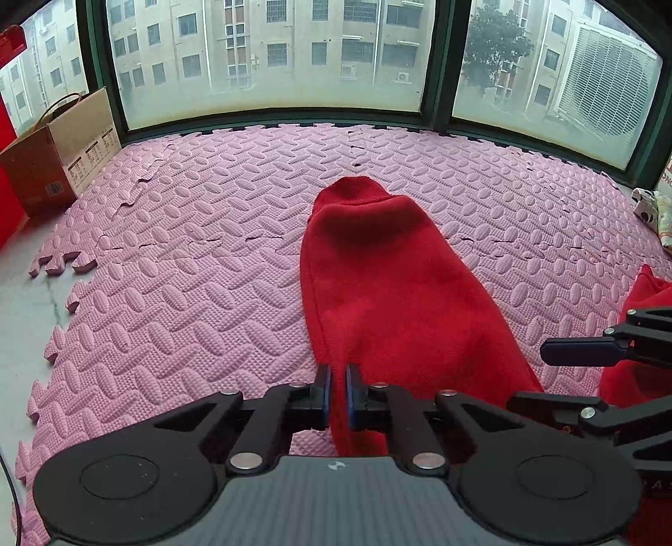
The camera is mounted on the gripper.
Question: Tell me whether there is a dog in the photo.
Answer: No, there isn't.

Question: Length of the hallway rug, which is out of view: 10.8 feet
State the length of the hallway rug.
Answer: 10.8 feet

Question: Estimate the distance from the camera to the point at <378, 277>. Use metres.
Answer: 0.22 metres from the camera.

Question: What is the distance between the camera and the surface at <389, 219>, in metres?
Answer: Roughly 0.24 metres from the viewpoint.

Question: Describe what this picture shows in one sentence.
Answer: A black gripper is positioned over a piece of red fabric lying on a pink textured foam mat, with a cardboard box to the left and buildings visible through the windows behind.

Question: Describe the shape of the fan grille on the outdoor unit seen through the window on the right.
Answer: The fan grille is round.

